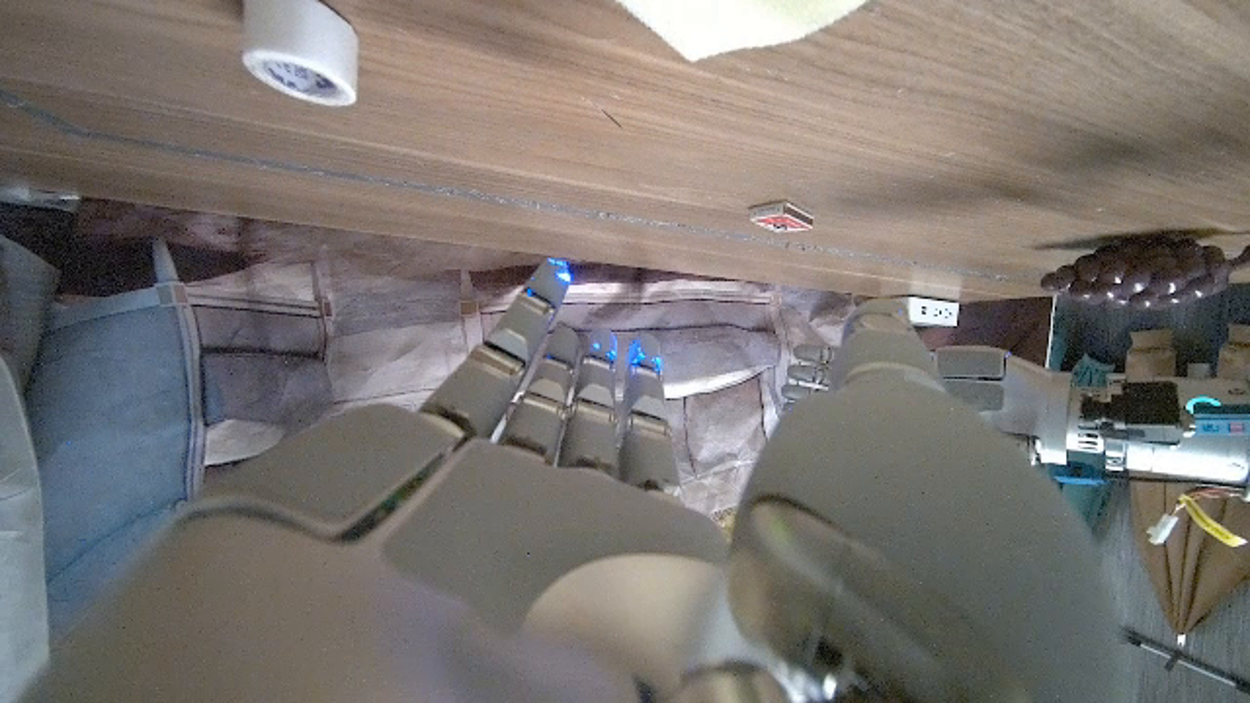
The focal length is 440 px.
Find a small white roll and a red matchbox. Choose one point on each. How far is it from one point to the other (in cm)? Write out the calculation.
Small white roll: pixel (303, 40), depth ≈ 18.1 cm
Red matchbox: pixel (784, 215), depth ≈ 38.5 cm
Difference across the image ≈ 27.0 cm
Depth difference = 38.5 − 18.1 = 20.4 cm
Total distance = √(difference across the image² + depth difference²) = √(27.0² + 20.4²) = 33.8 cm
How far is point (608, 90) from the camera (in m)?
0.233
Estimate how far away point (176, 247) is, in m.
0.548
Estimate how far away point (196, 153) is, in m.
0.357
